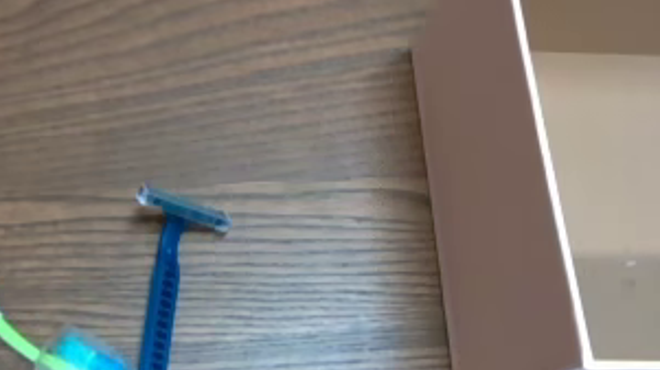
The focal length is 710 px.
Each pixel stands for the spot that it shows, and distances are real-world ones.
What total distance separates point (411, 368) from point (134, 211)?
140 millimetres

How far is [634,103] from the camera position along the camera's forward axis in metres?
0.389

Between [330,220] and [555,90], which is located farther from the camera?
[555,90]

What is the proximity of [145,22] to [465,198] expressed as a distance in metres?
0.179

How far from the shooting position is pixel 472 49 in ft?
0.986

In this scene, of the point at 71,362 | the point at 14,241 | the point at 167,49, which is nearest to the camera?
the point at 71,362

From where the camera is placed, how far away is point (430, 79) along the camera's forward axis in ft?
1.139

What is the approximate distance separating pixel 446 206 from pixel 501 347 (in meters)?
0.076

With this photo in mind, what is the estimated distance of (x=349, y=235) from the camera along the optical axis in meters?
0.328

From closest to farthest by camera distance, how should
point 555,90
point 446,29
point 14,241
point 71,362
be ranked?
1. point 71,362
2. point 14,241
3. point 446,29
4. point 555,90

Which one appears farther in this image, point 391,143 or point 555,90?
point 555,90

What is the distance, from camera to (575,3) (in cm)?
35.3

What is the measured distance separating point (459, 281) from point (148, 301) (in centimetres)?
13.2

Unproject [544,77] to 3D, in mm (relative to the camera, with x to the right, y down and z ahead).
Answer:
(108, -54, 384)

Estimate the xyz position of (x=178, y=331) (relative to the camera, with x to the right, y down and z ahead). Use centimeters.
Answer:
(-6.4, 6.2, 29.3)

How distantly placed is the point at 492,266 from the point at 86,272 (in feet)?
0.546

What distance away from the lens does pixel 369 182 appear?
34.1 cm

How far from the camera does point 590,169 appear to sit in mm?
367

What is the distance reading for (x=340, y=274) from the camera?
31.8 centimetres

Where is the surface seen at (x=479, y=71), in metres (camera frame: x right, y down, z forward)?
(0.057, -0.044, 0.292)

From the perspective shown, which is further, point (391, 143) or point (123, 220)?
point (391, 143)

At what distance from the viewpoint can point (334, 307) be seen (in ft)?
1.023

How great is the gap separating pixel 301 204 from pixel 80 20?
14.4 centimetres
